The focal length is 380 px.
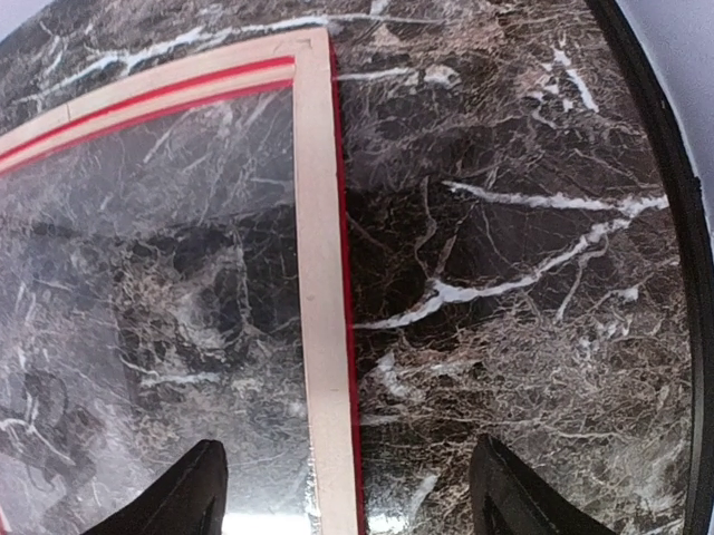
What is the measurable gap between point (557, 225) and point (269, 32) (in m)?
0.176

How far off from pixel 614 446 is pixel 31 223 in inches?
14.08

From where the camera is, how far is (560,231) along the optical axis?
0.149m

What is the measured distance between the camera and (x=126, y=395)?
171mm

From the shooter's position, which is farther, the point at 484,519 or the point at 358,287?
the point at 358,287

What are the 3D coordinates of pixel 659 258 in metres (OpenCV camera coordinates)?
(0.149, -0.005, 0.140)

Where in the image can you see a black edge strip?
(683, 223)

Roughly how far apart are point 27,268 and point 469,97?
28.0 centimetres

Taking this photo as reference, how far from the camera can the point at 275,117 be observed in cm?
17.2

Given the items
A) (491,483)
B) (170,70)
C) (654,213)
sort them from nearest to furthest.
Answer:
1. (491,483)
2. (654,213)
3. (170,70)

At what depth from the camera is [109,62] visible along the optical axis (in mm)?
196

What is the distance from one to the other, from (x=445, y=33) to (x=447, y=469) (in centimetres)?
20.7

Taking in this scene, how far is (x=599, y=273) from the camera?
0.144 meters

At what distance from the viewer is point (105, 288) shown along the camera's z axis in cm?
17.8

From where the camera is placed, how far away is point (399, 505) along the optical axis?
147 millimetres

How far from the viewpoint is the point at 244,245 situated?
0.552 ft

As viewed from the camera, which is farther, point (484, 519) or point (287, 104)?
point (287, 104)

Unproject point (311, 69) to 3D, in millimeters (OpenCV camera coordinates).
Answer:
(-15, -86, 150)
